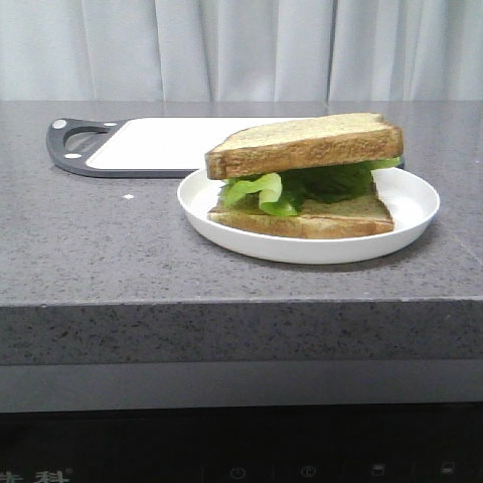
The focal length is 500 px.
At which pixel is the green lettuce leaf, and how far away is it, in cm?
(355, 183), 34.0 cm
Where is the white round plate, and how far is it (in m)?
(410, 197), 0.376 m
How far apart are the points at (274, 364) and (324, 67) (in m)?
0.65
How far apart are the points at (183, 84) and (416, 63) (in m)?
0.39
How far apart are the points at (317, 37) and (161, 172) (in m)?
0.48
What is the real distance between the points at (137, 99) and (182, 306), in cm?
66.1
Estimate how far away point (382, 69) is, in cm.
84.7
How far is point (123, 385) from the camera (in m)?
0.30
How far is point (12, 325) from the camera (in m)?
0.26
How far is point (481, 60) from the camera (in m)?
0.86
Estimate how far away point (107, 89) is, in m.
0.83
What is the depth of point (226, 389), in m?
0.31
